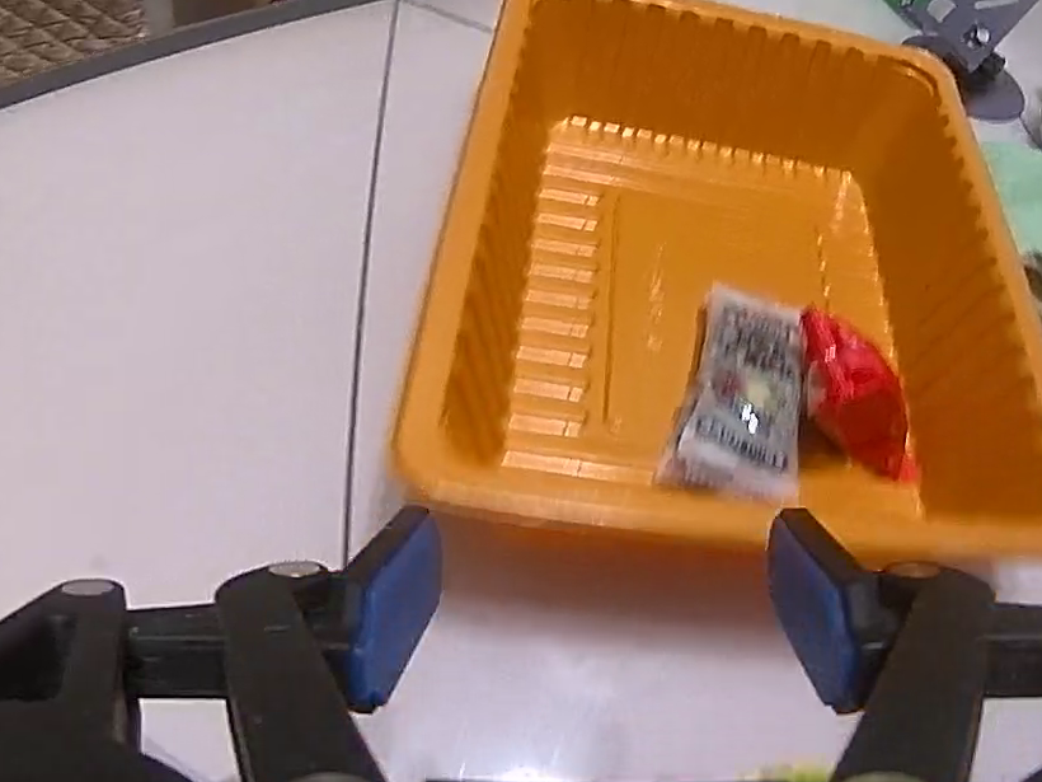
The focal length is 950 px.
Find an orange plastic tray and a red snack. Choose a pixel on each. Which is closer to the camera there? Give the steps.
Orange plastic tray: at (657, 148), depth ~ 45.0 cm
Red snack: at (855, 389), depth ~ 31.4 cm
Depths: 31.4 < 45.0
Closer to the camera: red snack
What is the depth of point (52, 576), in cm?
25.7
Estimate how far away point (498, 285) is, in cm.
32.6
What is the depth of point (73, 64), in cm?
41.8
